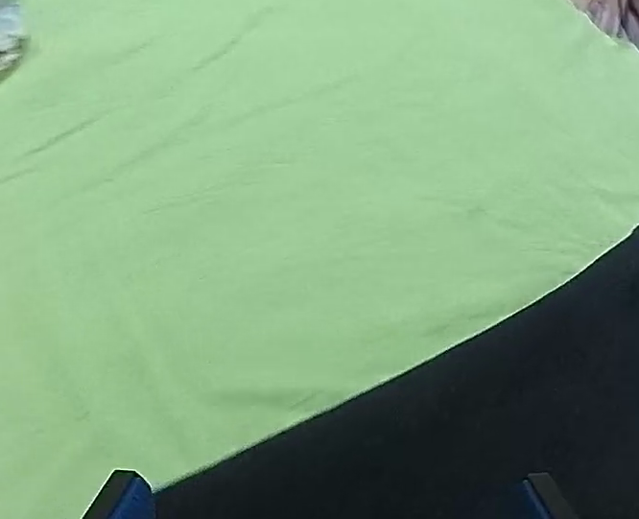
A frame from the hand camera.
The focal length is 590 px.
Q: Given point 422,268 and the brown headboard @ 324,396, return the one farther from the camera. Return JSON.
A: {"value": null}
